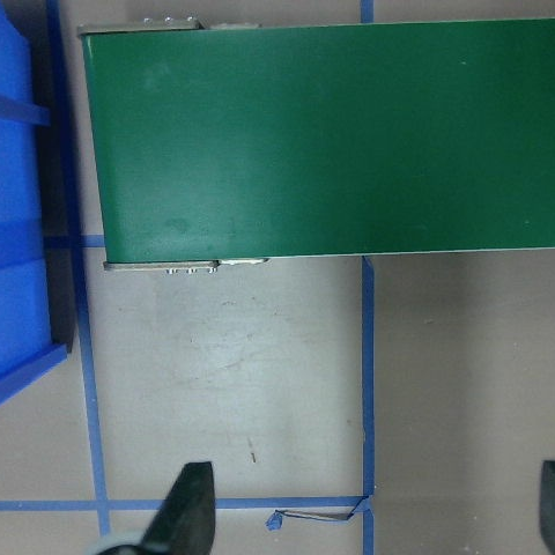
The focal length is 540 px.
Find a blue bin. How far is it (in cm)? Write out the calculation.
Position in the image: (12, 349)
Edge pixels: (17, 32), (17, 392)
Size in pixels = 392 - 32 = 360 px
Real size: about 25.9 cm
Depth = focal length * real size / size in pixels = 540 * 25.9 / 360 = 38.9 cm
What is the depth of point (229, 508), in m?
0.486
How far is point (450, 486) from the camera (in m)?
0.483
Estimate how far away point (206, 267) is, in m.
0.374
